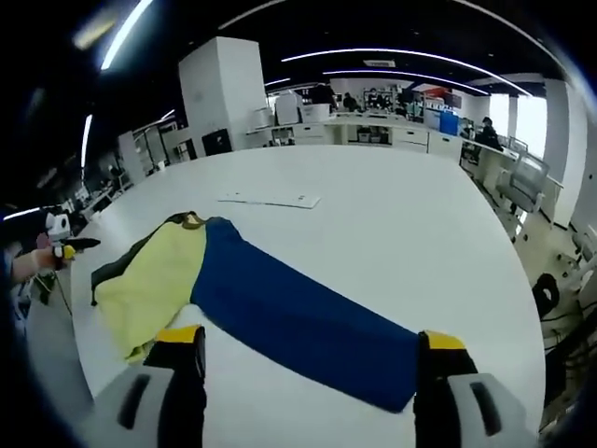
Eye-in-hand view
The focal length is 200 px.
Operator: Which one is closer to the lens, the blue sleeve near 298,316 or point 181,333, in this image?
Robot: Point 181,333, I think.
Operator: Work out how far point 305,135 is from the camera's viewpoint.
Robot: Approximately 82.3in.
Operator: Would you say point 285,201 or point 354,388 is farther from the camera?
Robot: Point 285,201, it's more distant.
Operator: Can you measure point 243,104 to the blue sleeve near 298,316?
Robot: 125.7in
